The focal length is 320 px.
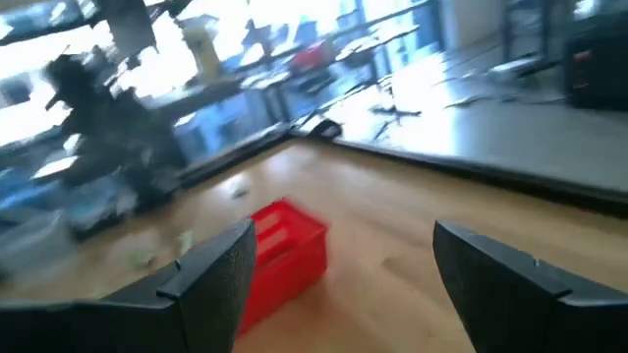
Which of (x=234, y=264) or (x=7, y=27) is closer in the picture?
(x=234, y=264)

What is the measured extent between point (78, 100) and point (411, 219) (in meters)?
0.520

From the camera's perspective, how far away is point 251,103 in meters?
2.330

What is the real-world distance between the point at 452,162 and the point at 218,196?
0.427 m

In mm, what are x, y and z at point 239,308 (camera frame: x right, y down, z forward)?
(-21, 37, 89)

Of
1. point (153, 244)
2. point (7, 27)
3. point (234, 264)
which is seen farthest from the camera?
point (7, 27)

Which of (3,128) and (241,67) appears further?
(241,67)

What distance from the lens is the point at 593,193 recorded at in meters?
0.319

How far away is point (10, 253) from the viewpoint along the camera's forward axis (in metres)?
0.468

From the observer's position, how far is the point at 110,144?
0.534m

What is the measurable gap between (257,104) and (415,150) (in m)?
2.000

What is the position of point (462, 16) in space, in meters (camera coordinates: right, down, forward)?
(1.251, -1.352, 2.660)

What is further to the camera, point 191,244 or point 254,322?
point 191,244

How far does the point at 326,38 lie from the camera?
8.326ft

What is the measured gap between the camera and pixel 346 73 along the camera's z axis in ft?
8.909

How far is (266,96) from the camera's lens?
2.396 metres

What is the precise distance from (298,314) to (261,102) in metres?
2.211

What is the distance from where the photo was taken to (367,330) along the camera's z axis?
0.270 meters

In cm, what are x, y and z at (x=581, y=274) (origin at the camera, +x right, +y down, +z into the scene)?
(22.0, 8.1, 25.7)

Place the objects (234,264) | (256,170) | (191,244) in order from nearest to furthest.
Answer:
(234,264)
(191,244)
(256,170)

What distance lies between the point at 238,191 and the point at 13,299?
381 mm

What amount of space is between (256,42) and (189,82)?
0.617 metres

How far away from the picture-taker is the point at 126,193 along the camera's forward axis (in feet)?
2.166
